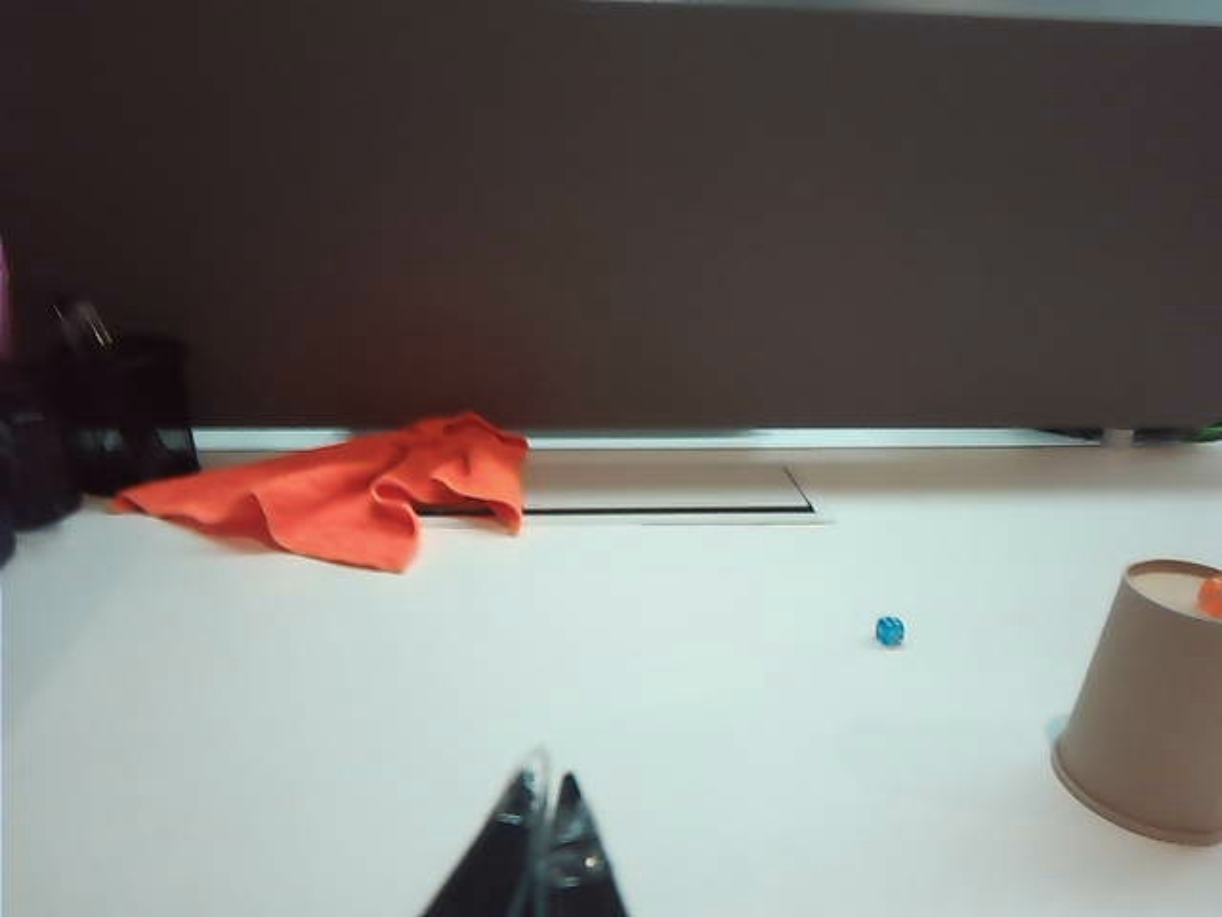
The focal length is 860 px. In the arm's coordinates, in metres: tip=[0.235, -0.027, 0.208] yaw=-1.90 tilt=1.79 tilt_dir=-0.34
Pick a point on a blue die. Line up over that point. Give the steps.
Blue die: pixel (888, 629)
Where the gripper would land: below the image
Error right in the image ≈ 0.146 m
Error up in the image ≈ 0.345 m
Image right, in the arm's axes = (cos(yaw), sin(yaw)) = (cos(-1.90), sin(-1.90)) = (-0.323, -0.946)
Image up, in the arm's axes = (-sin(yaw), cos(yaw)) = (0.946, -0.323)
Move = error right * image right + error up * image up = 0.146 * (-0.323, -0.946) + 0.345 * (0.946, -0.323) = (0.279, -0.250) m
Goal = tip + move = (0.235, -0.027) + (0.279, -0.250) = (0.514, -0.277) m
Length of the move = sqrt(0.279^2 + (-0.250)^2) = 0.375 m
Lined up before the move (within 0.02 m)? 0.375 >= 0.02, so no
